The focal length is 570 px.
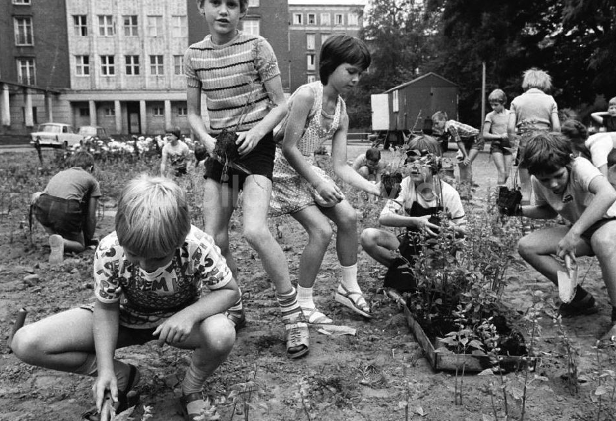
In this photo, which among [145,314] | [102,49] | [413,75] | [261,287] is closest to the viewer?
[145,314]

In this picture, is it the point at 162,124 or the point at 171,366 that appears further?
the point at 162,124

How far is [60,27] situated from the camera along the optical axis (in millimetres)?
39746

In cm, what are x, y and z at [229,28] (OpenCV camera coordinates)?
(-40, -93, 292)

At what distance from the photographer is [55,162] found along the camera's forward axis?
11.7 m

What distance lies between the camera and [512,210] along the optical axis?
3.38 m

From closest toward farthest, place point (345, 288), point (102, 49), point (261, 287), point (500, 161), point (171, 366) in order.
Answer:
1. point (171, 366)
2. point (345, 288)
3. point (261, 287)
4. point (500, 161)
5. point (102, 49)

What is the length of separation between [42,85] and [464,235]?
42.3 meters

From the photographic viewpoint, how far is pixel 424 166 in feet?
10.8

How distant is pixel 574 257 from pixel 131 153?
1090 centimetres

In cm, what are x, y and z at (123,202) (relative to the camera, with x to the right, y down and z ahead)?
(-60, -3, 188)

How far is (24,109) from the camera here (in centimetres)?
3873

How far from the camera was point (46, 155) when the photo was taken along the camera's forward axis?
16.8 metres

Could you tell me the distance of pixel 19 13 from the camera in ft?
130

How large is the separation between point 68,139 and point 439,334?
28.6 metres

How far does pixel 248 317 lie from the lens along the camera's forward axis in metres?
3.43

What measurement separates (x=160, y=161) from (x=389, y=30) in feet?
129

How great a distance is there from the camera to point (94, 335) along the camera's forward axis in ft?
6.93

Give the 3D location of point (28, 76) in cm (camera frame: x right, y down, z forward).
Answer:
(-1955, -938, 4008)

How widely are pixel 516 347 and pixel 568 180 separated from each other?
3.60 feet

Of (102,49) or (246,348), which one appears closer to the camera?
(246,348)

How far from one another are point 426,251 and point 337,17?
7497 centimetres

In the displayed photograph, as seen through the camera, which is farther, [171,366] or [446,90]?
[446,90]
